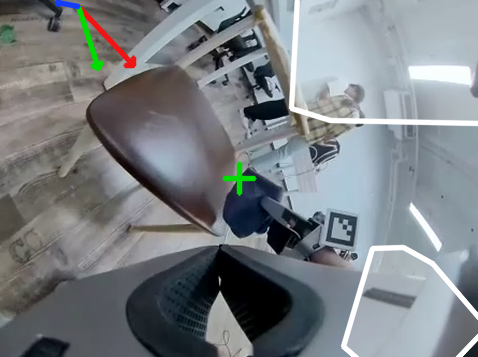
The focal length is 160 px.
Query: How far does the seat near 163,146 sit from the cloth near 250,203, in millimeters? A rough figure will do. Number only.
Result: 208
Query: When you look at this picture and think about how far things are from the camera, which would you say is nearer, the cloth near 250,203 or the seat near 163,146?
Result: seat
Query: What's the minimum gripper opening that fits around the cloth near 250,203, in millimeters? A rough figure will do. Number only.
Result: 113
